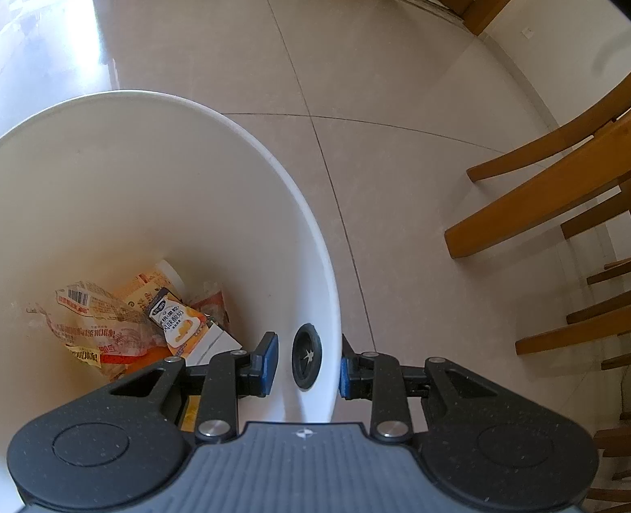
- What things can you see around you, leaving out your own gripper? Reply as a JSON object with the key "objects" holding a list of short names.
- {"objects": ["white bin", "discarded food packaging", "wooden furniture legs", "tiled floor", "wall"]}
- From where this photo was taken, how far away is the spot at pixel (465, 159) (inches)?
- 27.9 inches
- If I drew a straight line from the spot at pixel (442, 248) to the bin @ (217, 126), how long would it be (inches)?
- 20.4 inches
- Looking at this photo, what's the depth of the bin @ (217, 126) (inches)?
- 5.7 inches
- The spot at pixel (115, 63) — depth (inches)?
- 17.9 inches
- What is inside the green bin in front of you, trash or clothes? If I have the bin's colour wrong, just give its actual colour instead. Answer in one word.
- White
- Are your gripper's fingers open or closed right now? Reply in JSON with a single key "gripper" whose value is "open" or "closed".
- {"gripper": "open"}
